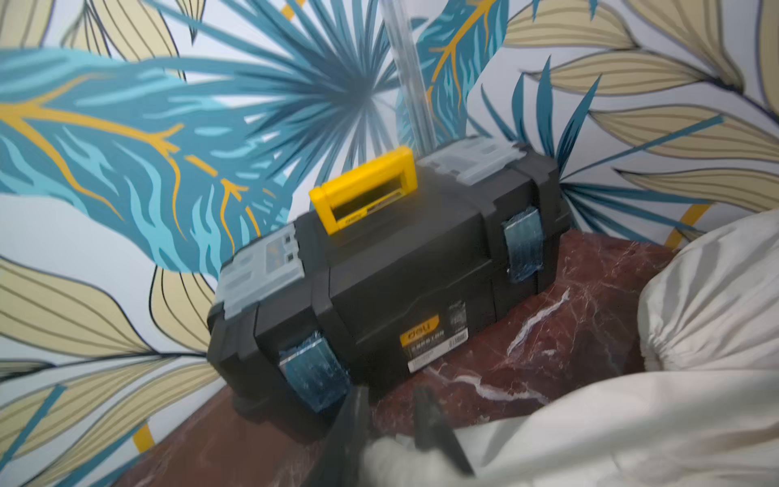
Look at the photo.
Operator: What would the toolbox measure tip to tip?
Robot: 15 in
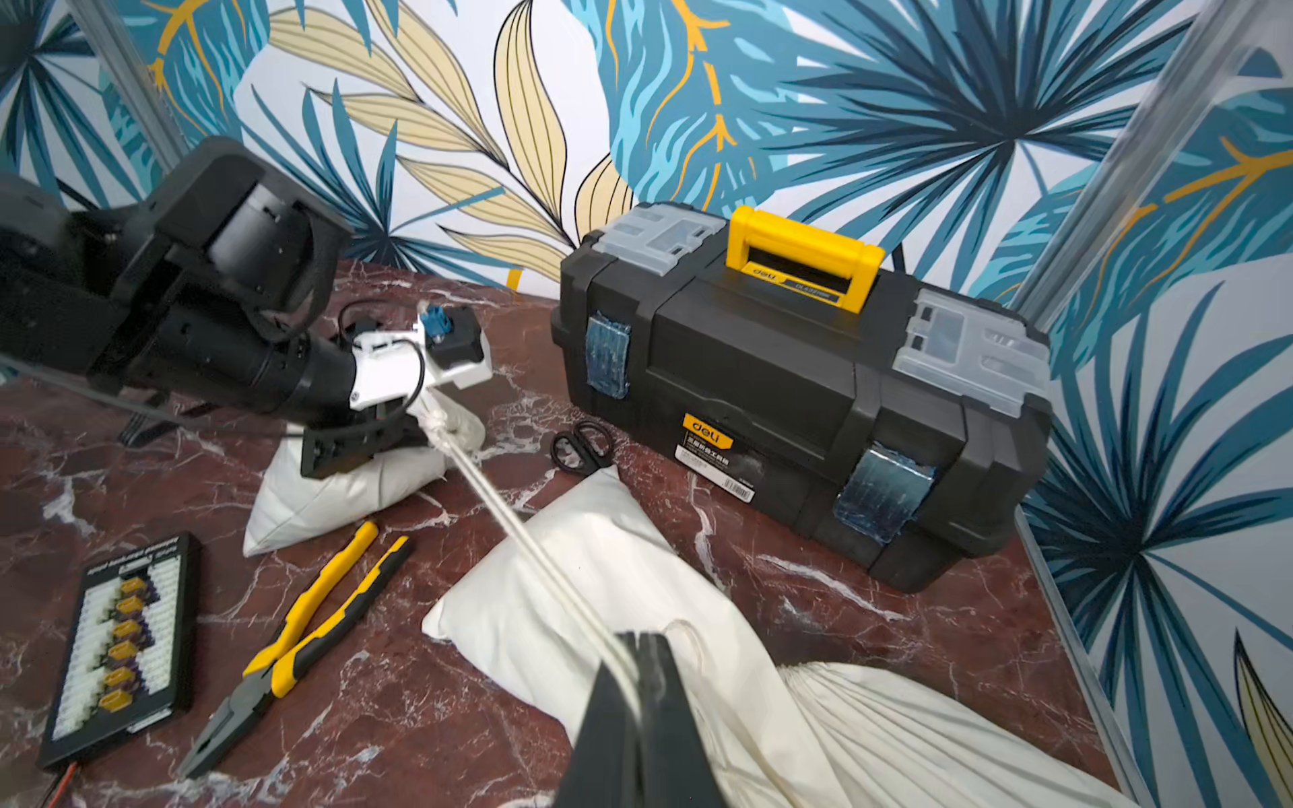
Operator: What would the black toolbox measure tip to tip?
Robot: 15 in
